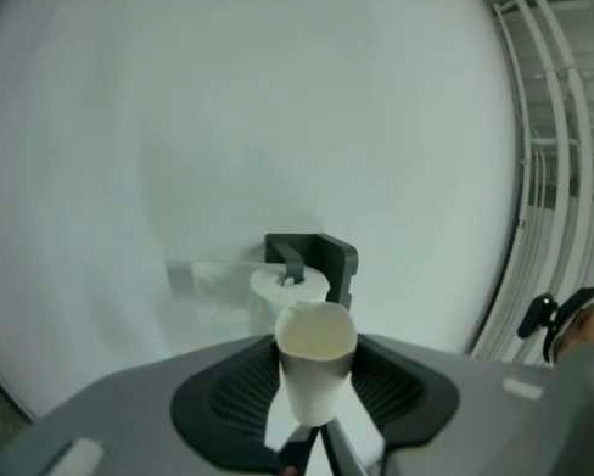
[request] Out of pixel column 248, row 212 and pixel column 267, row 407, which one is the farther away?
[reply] Pixel column 248, row 212
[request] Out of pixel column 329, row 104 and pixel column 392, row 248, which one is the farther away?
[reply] Pixel column 392, row 248
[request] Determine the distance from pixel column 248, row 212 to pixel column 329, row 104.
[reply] About 20.0 centimeters
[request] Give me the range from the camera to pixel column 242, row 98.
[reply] About 21.0 centimeters
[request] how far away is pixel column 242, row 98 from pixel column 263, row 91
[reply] About 3.0 centimeters
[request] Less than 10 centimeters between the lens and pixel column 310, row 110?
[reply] Nope
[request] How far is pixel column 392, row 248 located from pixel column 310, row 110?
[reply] About 26.8 centimeters
